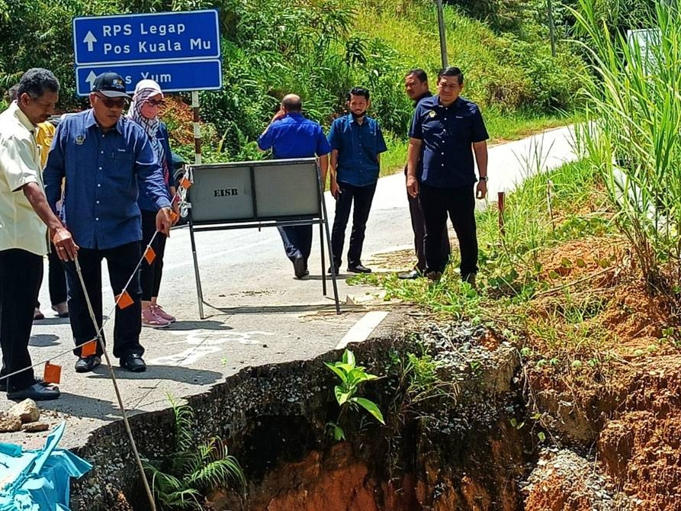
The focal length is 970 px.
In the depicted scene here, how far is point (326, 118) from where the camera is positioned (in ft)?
79.2

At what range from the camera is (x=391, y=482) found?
19.5ft

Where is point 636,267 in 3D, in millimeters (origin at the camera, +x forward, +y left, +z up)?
(6366, -1928, -77)

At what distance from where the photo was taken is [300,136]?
914 cm

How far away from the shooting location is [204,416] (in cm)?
510

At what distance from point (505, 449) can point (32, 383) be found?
9.30 ft

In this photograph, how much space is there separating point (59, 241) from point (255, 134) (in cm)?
1613

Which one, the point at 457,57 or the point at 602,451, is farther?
the point at 457,57

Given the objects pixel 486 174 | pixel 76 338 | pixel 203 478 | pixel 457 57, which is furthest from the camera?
pixel 457 57

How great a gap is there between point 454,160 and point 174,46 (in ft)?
12.1

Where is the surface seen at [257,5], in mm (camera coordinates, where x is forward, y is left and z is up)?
(25110, 2143, 6438)

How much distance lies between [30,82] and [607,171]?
3.51m

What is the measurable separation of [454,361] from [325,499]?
117 cm

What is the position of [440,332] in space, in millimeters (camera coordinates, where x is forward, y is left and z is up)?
(6329, -648, -502)

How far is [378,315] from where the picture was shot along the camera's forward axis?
6780 mm

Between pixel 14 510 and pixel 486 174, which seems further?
pixel 486 174

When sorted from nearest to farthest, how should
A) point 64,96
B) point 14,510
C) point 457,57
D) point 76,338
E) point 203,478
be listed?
1. point 14,510
2. point 203,478
3. point 76,338
4. point 64,96
5. point 457,57

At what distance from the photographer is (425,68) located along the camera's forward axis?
33147 millimetres

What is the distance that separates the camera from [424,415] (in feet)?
19.5

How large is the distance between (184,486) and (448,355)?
2141 millimetres

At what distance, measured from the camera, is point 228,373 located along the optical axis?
216 inches

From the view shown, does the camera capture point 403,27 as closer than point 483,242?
No

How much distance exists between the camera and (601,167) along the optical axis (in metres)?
6.22
